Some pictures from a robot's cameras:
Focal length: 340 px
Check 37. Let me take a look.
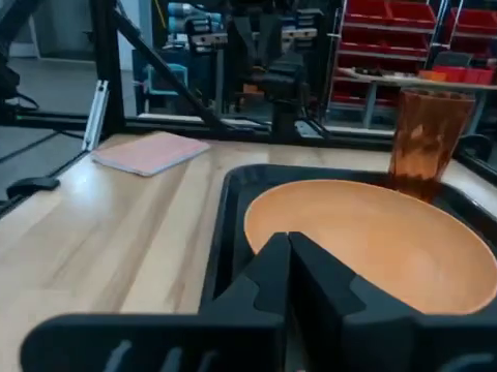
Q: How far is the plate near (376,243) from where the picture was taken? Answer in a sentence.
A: That's 15.0 inches.
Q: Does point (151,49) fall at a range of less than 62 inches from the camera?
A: Yes.
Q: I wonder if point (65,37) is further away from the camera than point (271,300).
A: Yes.
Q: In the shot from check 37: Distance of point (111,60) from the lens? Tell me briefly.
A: Looks like 25.0 inches.
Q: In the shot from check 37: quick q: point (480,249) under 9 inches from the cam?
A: No.
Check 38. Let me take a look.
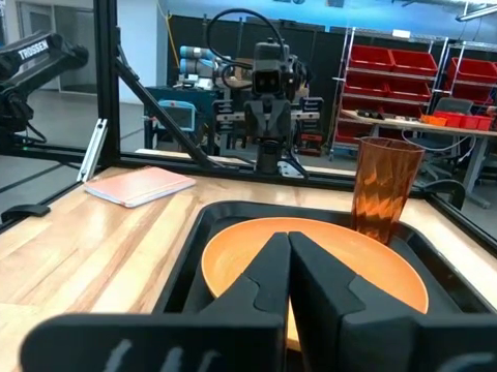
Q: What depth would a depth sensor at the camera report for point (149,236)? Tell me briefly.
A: Roughly 18.9 inches from the viewpoint.
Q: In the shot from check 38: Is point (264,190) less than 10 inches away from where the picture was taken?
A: No.
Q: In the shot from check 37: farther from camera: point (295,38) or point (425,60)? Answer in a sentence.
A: I think point (425,60).
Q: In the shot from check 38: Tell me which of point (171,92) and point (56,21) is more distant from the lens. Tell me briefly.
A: Point (56,21), I'd say.
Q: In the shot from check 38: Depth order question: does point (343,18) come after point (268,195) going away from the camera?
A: Yes.
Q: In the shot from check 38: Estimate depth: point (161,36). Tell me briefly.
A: Roughly 185.1 inches from the viewpoint.
